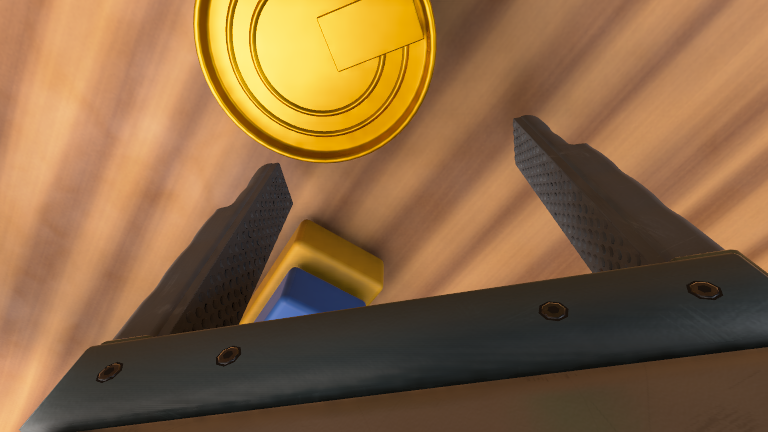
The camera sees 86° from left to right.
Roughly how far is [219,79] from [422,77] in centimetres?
5.5

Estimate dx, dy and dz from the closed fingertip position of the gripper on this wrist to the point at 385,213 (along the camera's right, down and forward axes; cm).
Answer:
(-0.6, 2.5, 4.8)

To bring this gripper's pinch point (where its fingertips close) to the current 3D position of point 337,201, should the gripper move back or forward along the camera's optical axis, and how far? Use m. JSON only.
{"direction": "forward", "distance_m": 0.044}

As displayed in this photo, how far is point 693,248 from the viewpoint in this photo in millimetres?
92

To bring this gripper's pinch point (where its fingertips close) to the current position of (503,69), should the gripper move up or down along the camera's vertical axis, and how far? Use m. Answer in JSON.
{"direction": "up", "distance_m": 0.049}

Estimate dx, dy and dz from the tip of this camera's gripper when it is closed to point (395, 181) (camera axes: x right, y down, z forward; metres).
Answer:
(0.000, 0.006, 0.037)

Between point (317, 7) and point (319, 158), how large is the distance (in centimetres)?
3.9

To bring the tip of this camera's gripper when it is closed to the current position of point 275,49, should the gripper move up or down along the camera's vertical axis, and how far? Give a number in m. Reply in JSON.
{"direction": "up", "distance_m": 0.018}

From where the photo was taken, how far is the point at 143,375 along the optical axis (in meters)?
0.076

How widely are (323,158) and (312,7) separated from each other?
0.128 feet

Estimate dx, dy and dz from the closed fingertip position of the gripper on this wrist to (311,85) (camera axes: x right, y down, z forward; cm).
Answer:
(-2.6, -0.9, -9.3)

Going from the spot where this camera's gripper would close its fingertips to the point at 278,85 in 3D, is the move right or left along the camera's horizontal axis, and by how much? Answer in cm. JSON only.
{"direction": "left", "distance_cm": 3.5}

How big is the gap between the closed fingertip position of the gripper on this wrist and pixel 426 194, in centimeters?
4.7

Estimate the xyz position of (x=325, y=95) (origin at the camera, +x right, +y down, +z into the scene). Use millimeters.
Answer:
(-16, -33, 115)

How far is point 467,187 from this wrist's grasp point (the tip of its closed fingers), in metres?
0.058

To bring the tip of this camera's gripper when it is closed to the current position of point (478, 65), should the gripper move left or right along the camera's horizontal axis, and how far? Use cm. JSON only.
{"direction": "right", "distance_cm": 4.2}

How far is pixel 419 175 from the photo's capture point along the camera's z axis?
24.1 centimetres

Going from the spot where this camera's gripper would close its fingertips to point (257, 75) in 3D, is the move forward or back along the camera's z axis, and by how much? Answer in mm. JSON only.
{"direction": "back", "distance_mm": 94}

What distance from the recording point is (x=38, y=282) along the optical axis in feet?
0.929

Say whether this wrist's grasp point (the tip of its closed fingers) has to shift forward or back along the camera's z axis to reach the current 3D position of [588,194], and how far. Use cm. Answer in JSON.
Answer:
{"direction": "back", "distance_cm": 8.4}
